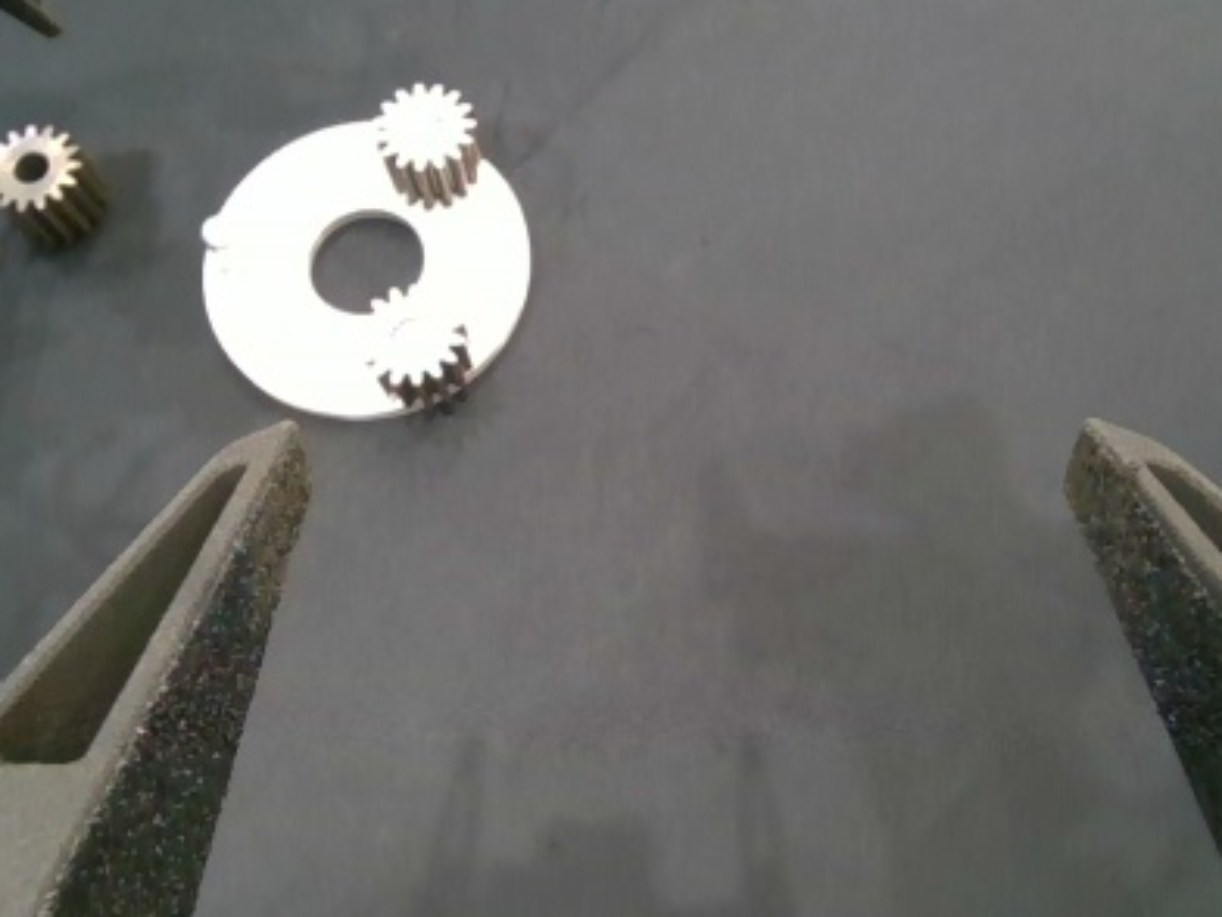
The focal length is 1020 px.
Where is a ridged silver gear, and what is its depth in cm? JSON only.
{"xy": [425, 347], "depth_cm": 38.6}
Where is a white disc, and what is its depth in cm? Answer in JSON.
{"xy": [300, 344], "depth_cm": 41.8}
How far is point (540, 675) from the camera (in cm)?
38.2
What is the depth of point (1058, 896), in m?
0.358
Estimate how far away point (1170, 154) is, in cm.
44.1
